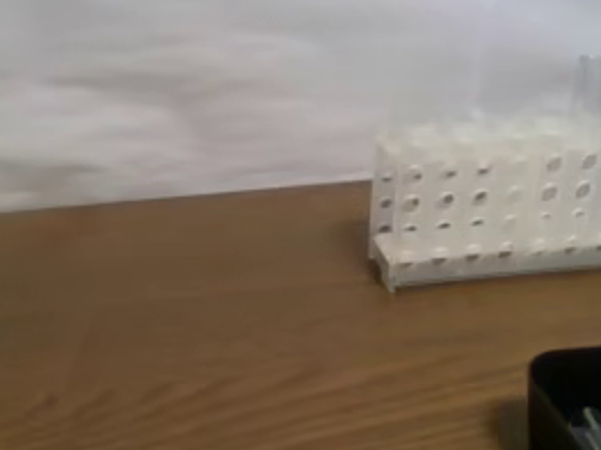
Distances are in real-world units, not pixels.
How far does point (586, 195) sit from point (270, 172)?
255 millimetres

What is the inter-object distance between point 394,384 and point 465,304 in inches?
3.91

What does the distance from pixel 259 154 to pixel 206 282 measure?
169mm

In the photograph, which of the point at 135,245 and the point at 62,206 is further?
the point at 62,206

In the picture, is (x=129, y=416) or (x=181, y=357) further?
(x=181, y=357)

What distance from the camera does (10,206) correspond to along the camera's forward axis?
60.9 centimetres

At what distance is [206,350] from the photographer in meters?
0.430

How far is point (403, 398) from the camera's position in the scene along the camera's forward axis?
0.395 meters

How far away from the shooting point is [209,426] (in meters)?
0.370

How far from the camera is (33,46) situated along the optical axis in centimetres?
56.0

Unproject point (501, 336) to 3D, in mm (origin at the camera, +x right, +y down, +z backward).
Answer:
(115, 66, -451)

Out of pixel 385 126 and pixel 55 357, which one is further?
pixel 385 126

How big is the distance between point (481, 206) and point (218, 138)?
23.7 centimetres

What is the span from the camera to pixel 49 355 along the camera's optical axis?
0.421 metres

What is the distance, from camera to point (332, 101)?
2.077ft

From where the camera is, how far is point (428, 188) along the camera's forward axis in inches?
18.57

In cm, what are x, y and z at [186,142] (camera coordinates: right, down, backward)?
(-9.7, -6.8, -62.1)

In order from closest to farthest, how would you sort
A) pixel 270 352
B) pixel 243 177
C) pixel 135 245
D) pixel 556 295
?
1. pixel 270 352
2. pixel 556 295
3. pixel 135 245
4. pixel 243 177

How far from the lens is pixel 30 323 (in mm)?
453

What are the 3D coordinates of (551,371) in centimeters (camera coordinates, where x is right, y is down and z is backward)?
(11.5, 6.9, -35.9)

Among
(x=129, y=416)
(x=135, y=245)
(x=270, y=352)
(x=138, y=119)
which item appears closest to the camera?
(x=129, y=416)

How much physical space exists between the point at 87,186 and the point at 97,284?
0.473 ft

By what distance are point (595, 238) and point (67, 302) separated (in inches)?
13.68
